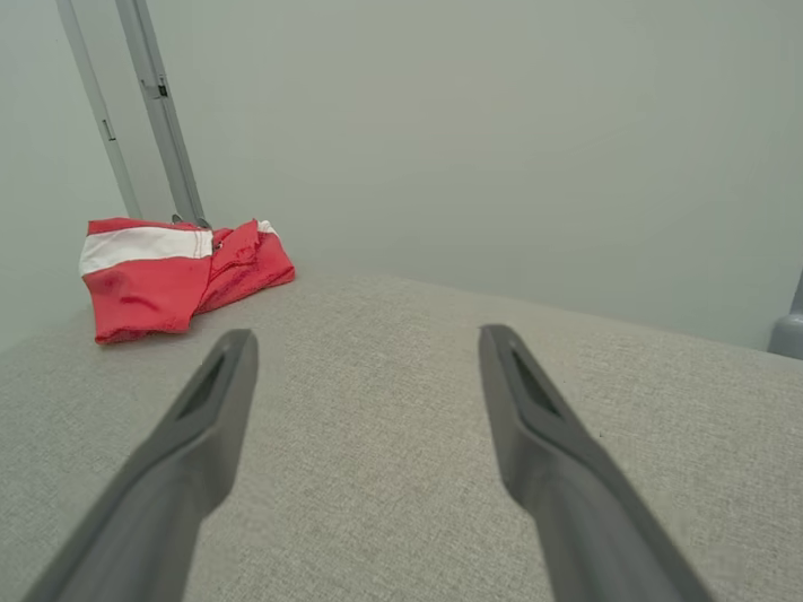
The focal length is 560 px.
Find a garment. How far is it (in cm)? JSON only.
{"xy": [163, 271], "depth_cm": 50.4}
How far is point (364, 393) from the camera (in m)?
0.360
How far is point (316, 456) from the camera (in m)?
0.318
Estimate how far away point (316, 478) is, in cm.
30.5
